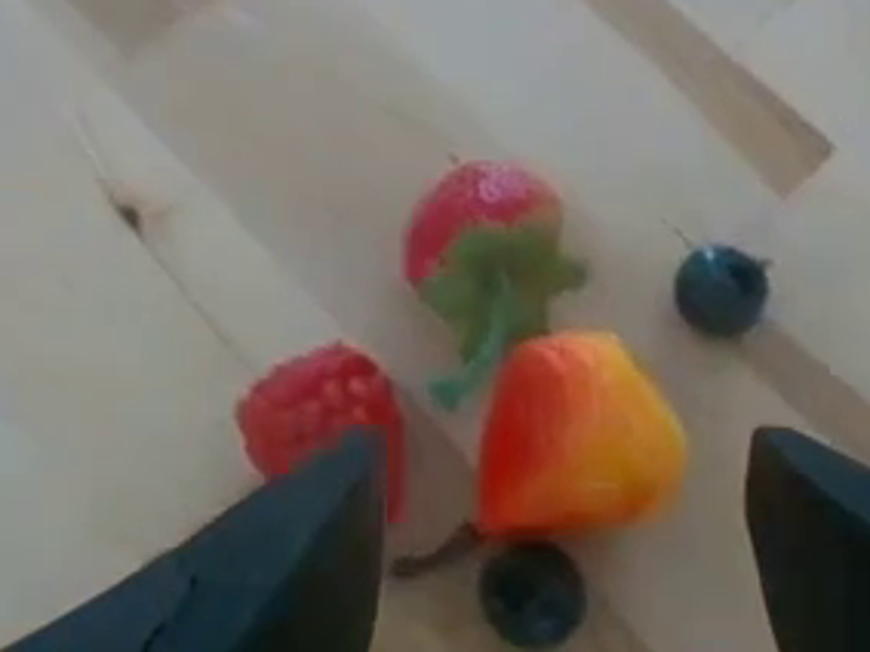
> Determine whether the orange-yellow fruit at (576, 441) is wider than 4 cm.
No
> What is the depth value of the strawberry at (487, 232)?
The depth of the strawberry at (487, 232) is 14.7 cm.
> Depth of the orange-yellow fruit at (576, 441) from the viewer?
Measured from the camera, the orange-yellow fruit at (576, 441) is 13.0 cm away.
